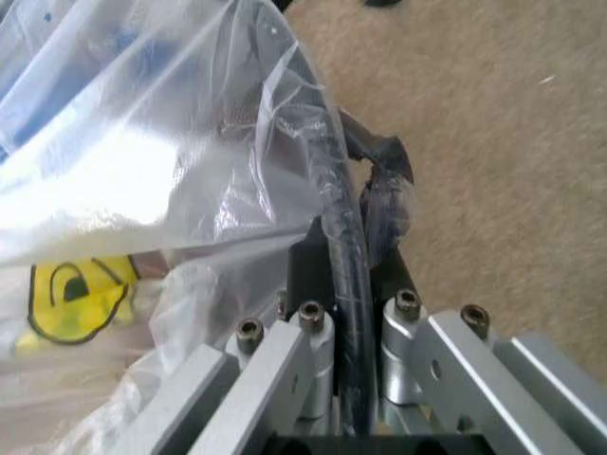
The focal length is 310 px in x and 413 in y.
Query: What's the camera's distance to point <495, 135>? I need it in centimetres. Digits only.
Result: 33.0
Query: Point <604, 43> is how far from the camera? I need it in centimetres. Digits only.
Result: 29.5
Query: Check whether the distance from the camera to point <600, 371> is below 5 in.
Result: No.
